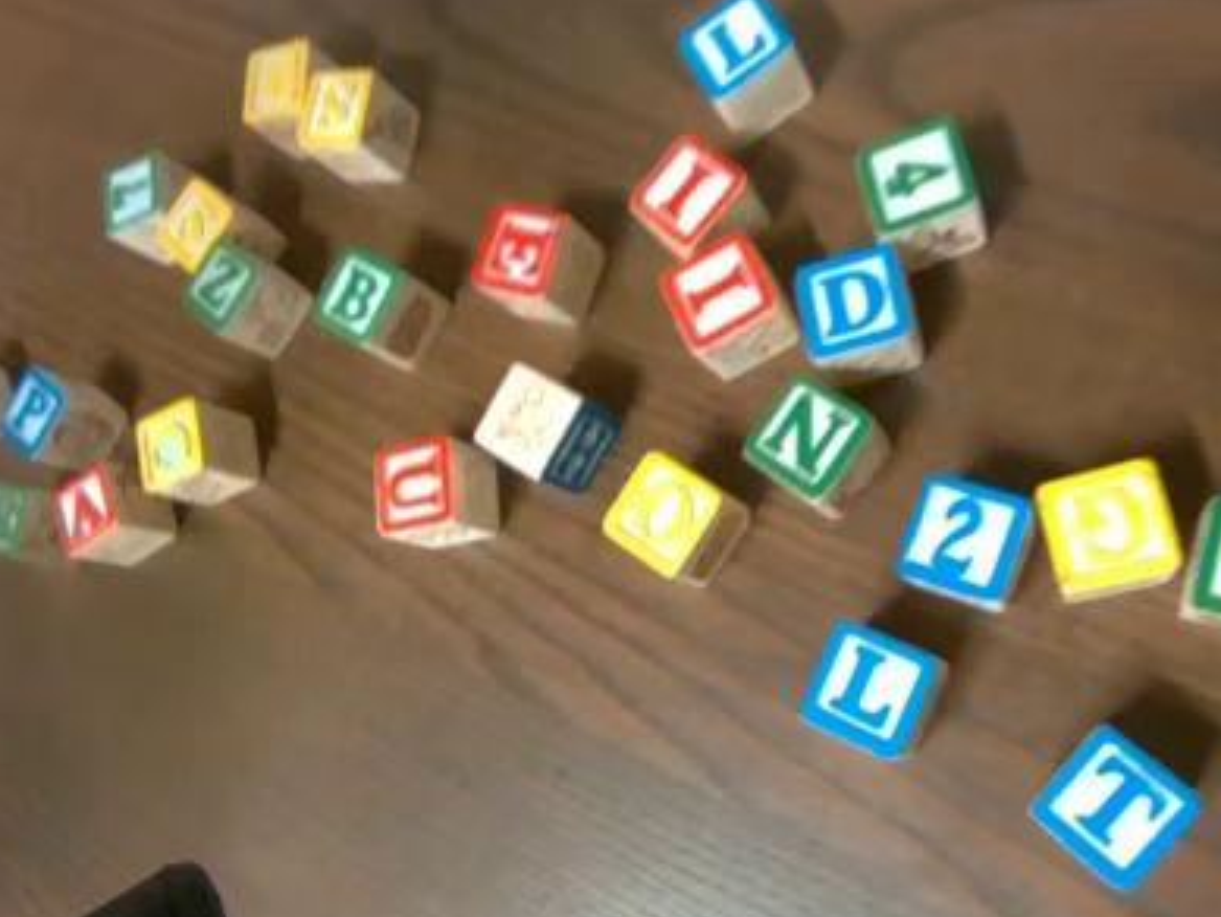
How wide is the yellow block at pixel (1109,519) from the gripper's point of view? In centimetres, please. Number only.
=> 3.2
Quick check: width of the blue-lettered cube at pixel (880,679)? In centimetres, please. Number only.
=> 3.1
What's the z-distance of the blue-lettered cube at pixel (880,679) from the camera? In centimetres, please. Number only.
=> 27.9
